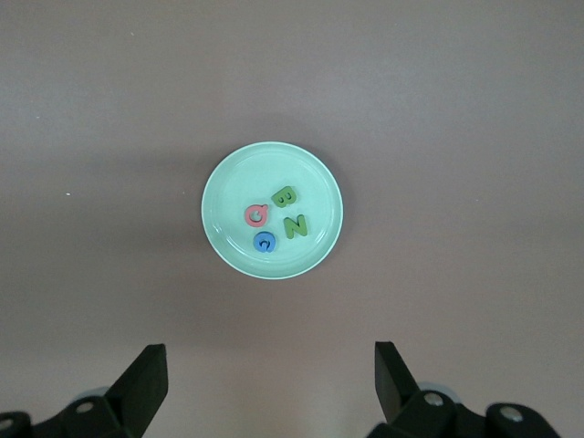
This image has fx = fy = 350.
Find the true width of the pale mint green plate. (in metres)
Answer: 0.196
Distance of the pale mint green plate from the lens? (in metres)
Answer: 0.501
